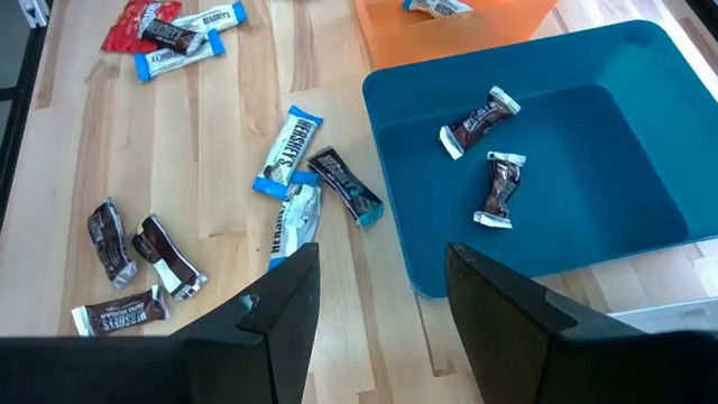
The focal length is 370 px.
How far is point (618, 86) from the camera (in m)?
0.34
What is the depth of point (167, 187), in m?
0.34
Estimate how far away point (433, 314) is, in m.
0.28
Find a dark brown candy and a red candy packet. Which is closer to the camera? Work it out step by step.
Dark brown candy: at (110, 315), depth ~ 28.8 cm
Red candy packet: at (123, 40), depth ~ 41.7 cm
Depths: 28.8 < 41.7
Answer: dark brown candy
